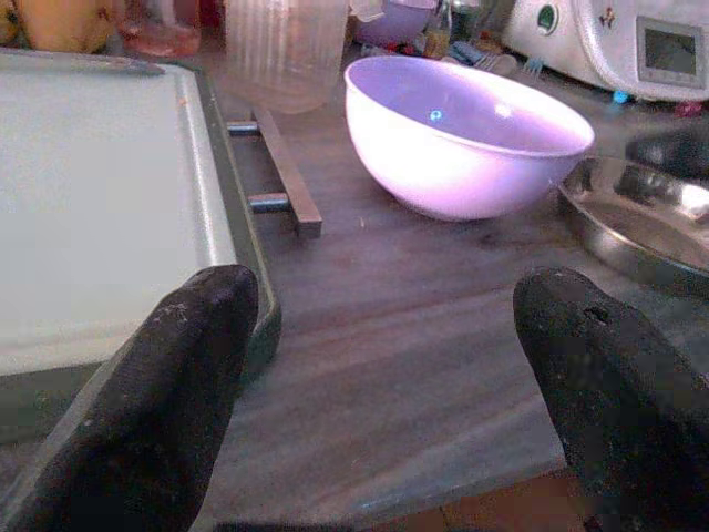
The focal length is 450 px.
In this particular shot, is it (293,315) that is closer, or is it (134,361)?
(134,361)

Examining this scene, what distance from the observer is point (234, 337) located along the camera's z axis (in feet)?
0.28

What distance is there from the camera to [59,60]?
0.27 meters

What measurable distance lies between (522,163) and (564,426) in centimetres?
14.2

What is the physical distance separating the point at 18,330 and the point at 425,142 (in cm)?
16.5

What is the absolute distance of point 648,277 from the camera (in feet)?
0.79

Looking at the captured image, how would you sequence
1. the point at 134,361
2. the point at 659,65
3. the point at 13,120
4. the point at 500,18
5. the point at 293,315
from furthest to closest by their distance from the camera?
the point at 500,18 → the point at 659,65 → the point at 13,120 → the point at 293,315 → the point at 134,361

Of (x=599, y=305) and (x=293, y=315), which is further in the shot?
(x=293, y=315)

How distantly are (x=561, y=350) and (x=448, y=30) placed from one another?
1.737 ft

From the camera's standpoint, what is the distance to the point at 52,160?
19.4 centimetres

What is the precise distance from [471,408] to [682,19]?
675mm

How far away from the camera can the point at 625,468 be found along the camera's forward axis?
0.212 feet

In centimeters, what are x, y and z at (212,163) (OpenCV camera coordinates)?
(-7.1, -5.1, 21.9)

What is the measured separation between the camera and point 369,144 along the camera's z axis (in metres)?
0.23

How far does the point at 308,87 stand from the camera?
1.081 feet

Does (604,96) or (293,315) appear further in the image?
(604,96)

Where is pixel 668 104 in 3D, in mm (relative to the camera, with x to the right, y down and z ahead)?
(422, -221, 606)

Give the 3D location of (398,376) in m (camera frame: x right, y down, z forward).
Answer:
(0.015, 0.040, 0.167)

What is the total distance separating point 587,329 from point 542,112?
24.9 centimetres

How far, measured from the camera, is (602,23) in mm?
535

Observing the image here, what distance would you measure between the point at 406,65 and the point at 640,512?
0.881ft

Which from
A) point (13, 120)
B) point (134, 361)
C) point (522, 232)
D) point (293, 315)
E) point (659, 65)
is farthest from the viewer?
point (659, 65)

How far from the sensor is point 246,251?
0.17 metres
